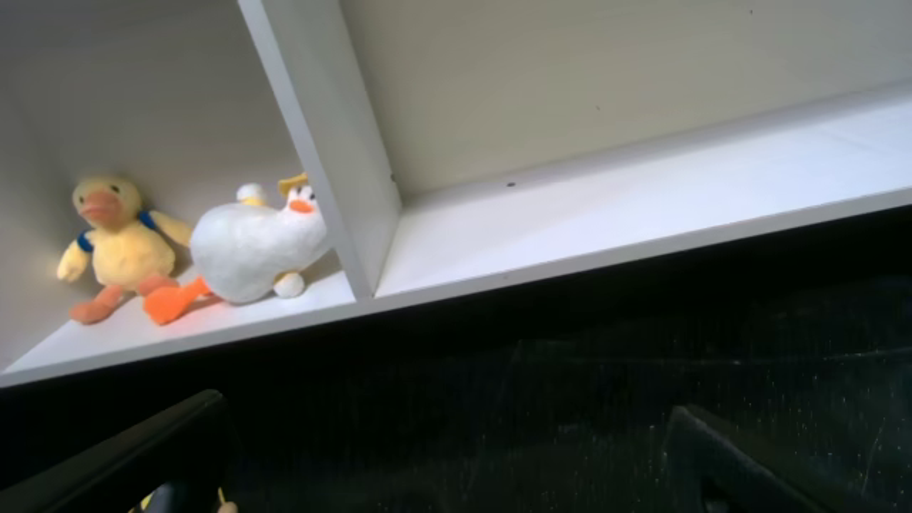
How does the arm need to move the fingertips, in the gripper frame, to reach the white divider @ 299,30?
(A) right: 10.2 cm, down: 6.3 cm, forward: 25.1 cm
(B) left: 10.2 cm, up: 6.3 cm, forward: 25.1 cm
(C) right: 10.2 cm, up: 6.3 cm, forward: 25.1 cm
(D) left: 10.2 cm, down: 6.3 cm, forward: 25.1 cm
(B)

From the wrist camera view, how far is the yellow plush duck @ 124,247 from the fingertips?
(A) 43.2 cm
(B) 9.4 cm
(C) 4.4 cm
(D) 20.1 cm
(A)

Would a 40 cm advance of the TCP along its approach vector fall short of the white duck @ 258,242?
(A) Yes
(B) No
(B)

Exercise: find the lateral displacement from the fingertips to the white duck @ 258,242.
(A) left: 14.5 cm
(B) right: 14.5 cm
(A)

